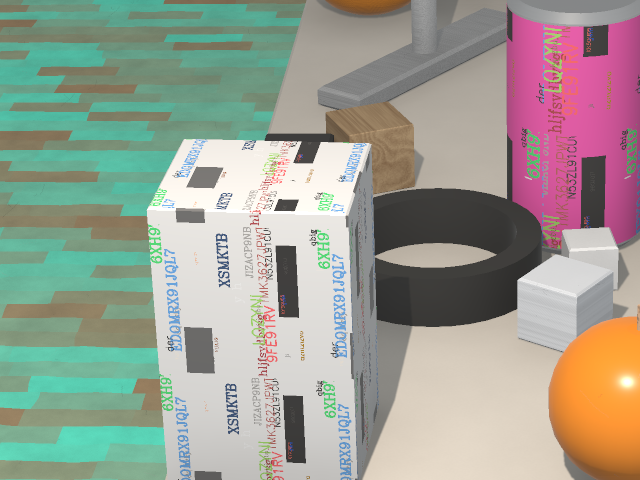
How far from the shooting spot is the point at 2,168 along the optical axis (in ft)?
9.758

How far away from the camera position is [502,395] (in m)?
0.935

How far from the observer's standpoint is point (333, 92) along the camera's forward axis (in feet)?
4.029

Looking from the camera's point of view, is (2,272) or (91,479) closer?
(91,479)

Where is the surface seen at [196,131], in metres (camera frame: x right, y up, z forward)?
(-0.171, 0.151, 3.067)

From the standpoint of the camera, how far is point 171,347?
0.855 metres

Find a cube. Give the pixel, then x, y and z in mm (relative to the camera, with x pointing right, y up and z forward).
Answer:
(384,140), at (33, 50, 1116)

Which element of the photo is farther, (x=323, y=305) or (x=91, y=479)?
(x=91, y=479)

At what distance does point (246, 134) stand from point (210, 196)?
2217mm

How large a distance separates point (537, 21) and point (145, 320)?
1.588m

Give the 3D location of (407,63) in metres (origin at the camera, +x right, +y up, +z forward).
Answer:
(0.050, 0.101, 1.260)

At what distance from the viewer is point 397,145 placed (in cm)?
112.0

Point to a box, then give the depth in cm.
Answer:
(266, 309), 84.2 cm

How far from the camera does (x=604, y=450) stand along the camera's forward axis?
83.5 cm

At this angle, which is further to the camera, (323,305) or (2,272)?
(2,272)

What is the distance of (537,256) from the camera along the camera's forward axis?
1.014 metres

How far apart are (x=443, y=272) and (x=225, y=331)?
169 mm

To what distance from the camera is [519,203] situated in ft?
3.464

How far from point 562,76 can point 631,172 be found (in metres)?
0.063
